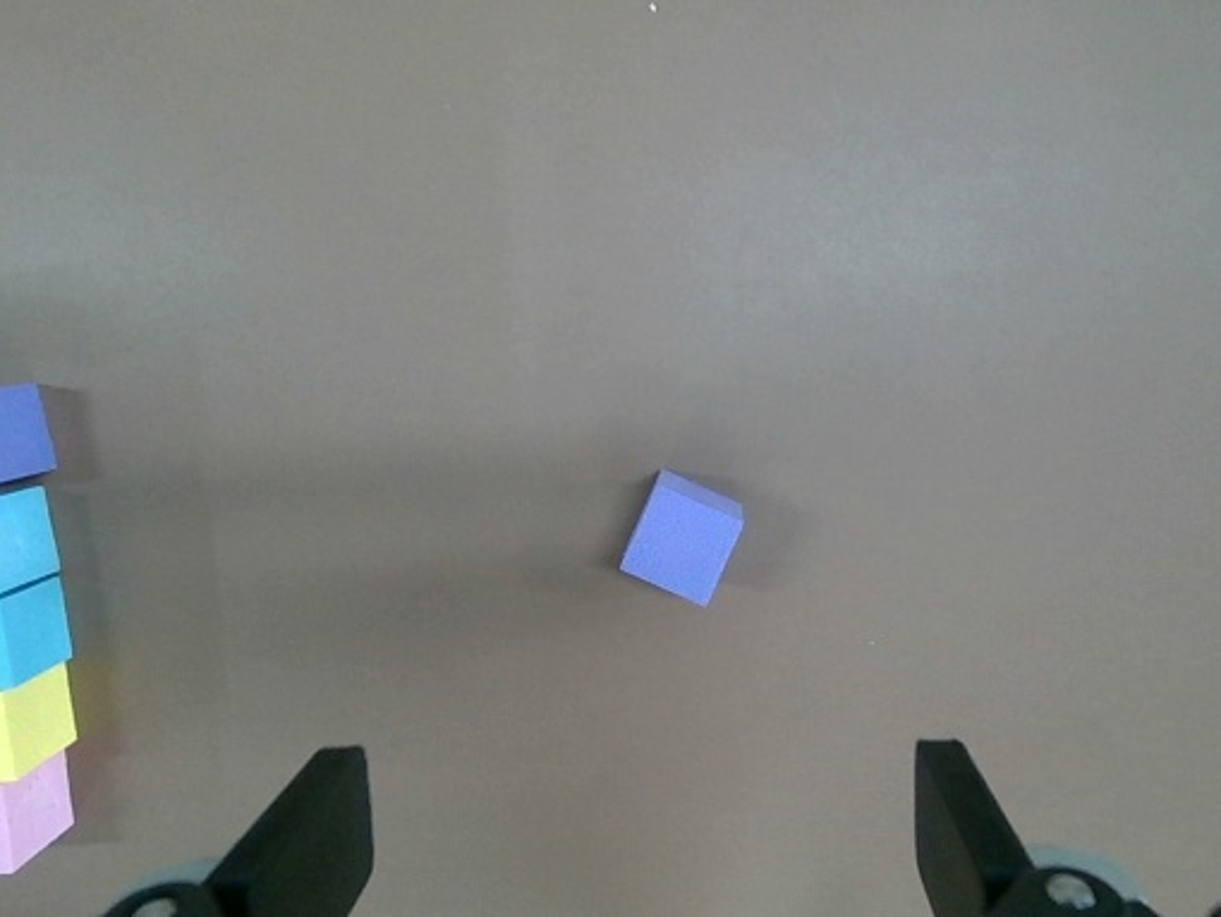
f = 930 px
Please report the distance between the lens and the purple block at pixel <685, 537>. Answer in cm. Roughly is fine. It's roughly 58 cm from the lens.
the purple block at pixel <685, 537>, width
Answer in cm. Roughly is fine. That'd be about 6 cm.
